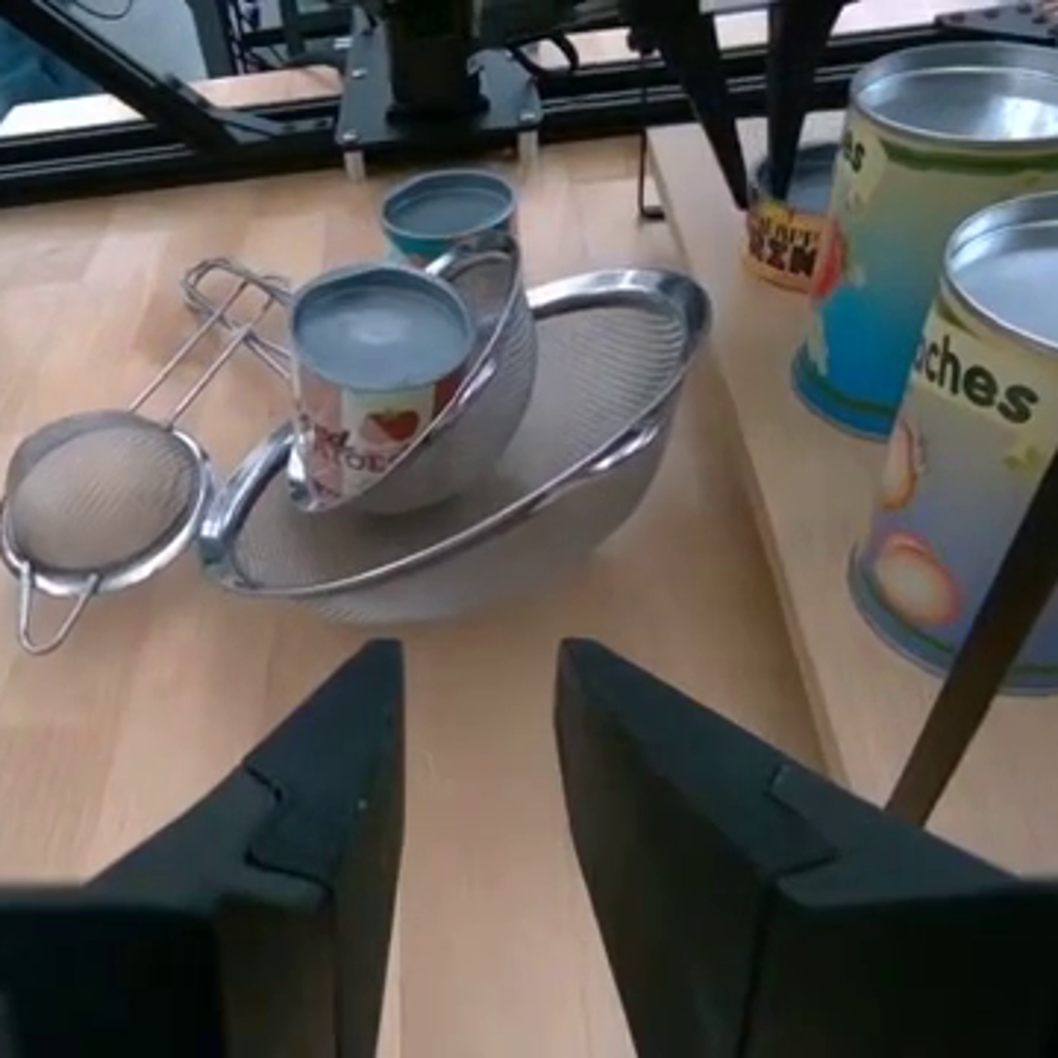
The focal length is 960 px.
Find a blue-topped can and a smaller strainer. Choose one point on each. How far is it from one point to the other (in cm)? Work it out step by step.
Blue-topped can: pixel (456, 204), depth ≈ 43.0 cm
Smaller strainer: pixel (110, 474), depth ≈ 35.2 cm
Difference in the image plane ≈ 18.2 cm
Depth difference = 43.0 − 35.2 = 7.8 cm
Total distance = √(difference in the image plane² + depth difference²) = √(18.2² + 7.8²) = 19.8 cm
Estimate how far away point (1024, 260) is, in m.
0.201
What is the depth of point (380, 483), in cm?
30.6
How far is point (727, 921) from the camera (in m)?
0.066
